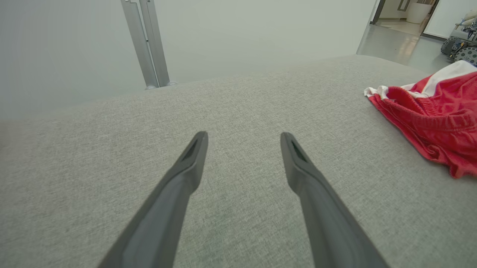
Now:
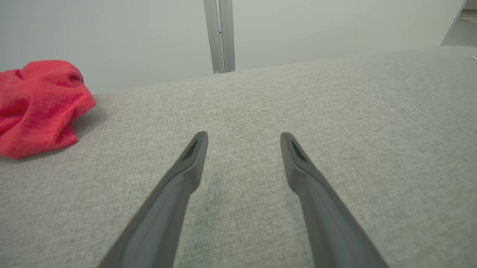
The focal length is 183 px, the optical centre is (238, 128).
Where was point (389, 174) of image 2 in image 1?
[231, 179]
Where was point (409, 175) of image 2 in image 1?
[247, 178]
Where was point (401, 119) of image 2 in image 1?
[264, 129]
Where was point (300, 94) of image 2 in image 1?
[192, 111]
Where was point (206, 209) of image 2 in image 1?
[62, 229]
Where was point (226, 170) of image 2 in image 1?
[92, 192]
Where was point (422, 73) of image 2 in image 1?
[304, 85]
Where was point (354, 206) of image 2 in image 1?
[191, 210]
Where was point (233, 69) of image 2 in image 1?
[168, 82]
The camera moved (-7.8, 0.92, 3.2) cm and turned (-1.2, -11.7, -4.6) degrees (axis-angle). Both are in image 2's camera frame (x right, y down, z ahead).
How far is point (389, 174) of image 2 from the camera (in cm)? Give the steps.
In image 1: (231, 179)
Lens distortion: small
Corrected for the turn = (231, 179) rotated by (1.2, 11.7, 4.6) degrees = (265, 176)
Disparity in x = 265 - 389 = -124 px
Pixels from centre = 265 - 238 = 27 px
Depth = (focal length * move right - pixels from centre * move ahead) / disparity = (183 * (-7.8) - 27 * 3.2) / (-124) = (-1427.4 - 86.4) / (-124) = -1513.8 / (-124) = 12.2 cm
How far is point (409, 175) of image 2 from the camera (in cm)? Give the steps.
In image 1: (247, 178)
Lens distortion: too large to triangulate
Depth by eye ~ 11.6 cm
